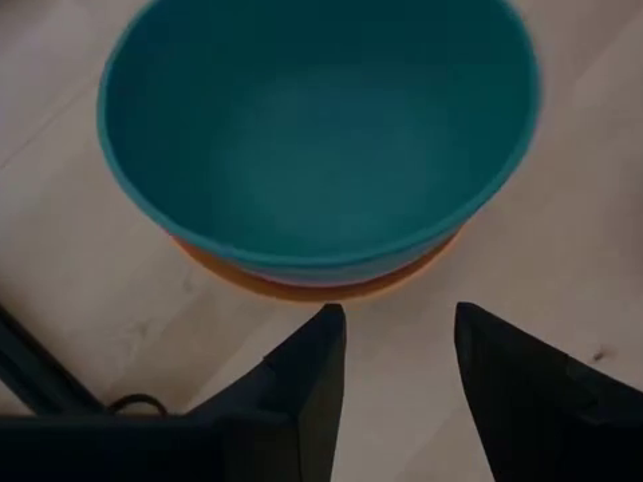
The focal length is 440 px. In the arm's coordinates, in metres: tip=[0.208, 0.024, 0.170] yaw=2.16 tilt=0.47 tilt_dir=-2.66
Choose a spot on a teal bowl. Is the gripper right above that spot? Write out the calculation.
Teal bowl: pixel (315, 121)
Where the gripper would land: (365, 306)
Offset right in the image ~ -0.029 m
Offset up in the image ~ 0.088 m
Image right, in the arm's axes = (cos(yaw), sin(yaw)) = (cos(2.16), sin(2.16)) = (-0.556, 0.831)
Image up, in the arm's axes = (-sin(yaw), cos(yaw)) = (-0.831, -0.556)
Move = offset right * image right + offset up * image up = -0.029 * (-0.556, 0.831) + 0.088 * (-0.831, -0.556) = (-0.057, -0.073) m
New position = tip + move = (0.208, 0.024) + (-0.057, -0.073) = (0.151, -0.049) m
Length of the move = sqrt((-0.057)**2 + (-0.073)**2) = 0.093 m
Lined up (within 0.02 m)? 0.093 >= 0.02, so no
